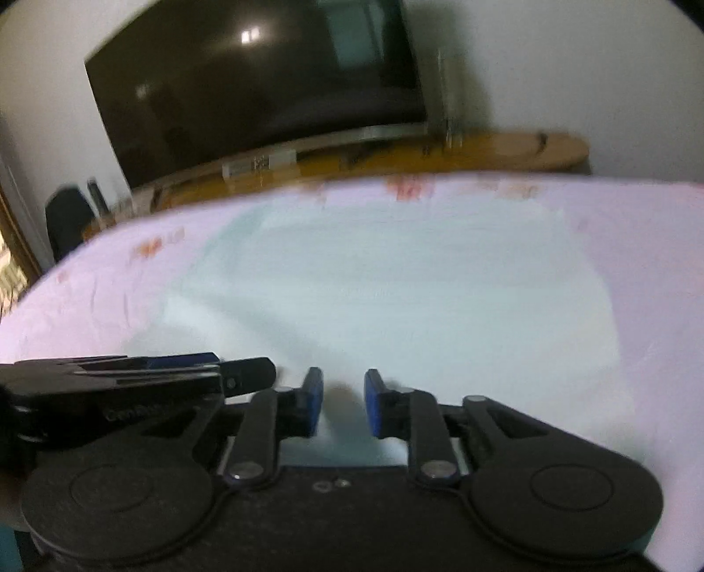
(1) whether the point at (358,306) is farther from the viewer than the point at (256,100)
Format: JSON
Solution: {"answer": false}
(2) whether the point at (161,253) is farther from the viewer than the point at (185,372)
Format: JSON
Solution: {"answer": true}
(3) whether the point at (358,342) is farther from the viewer than the point at (166,390)
Format: JSON
Solution: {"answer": true}
(4) depth from camera for the point at (531,403)
Report lengths in mm. No need to be exact. Format: JSON
Solution: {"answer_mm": 136}
